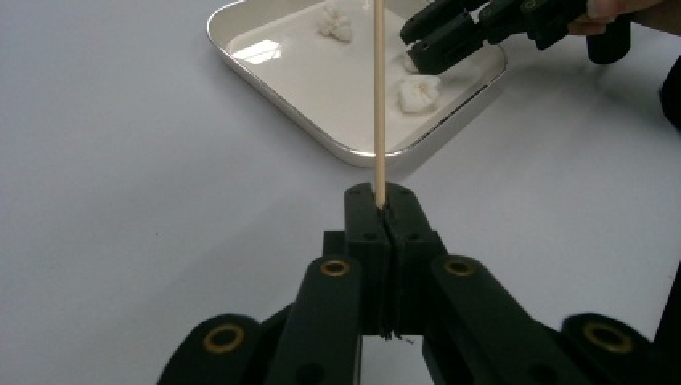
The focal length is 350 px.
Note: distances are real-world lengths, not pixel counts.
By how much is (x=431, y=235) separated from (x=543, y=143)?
172 millimetres

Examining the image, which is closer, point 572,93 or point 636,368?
point 636,368

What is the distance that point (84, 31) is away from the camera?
0.22 metres

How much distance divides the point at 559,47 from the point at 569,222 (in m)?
0.17

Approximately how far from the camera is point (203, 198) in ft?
0.53

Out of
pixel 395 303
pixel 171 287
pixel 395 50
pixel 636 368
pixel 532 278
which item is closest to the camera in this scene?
pixel 636 368

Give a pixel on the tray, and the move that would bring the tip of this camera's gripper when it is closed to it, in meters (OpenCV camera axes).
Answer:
(265, 68), offset (-0.056, -0.085, 0.101)

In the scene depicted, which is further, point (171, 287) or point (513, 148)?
point (513, 148)

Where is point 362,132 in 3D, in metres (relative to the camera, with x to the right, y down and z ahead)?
(0.012, -0.034, 0.195)

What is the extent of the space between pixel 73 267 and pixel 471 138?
0.674 feet

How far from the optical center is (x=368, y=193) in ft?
0.34

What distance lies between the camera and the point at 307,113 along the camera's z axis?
7.81 inches

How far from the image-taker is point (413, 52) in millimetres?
216

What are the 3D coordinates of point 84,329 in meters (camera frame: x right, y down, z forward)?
(-0.093, 0.050, 0.126)

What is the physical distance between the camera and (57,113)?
0.18 meters

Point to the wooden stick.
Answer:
[379, 97]

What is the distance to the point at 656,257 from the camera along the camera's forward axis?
17.4 cm

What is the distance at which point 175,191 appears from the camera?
16.2 centimetres

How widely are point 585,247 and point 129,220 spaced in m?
0.22
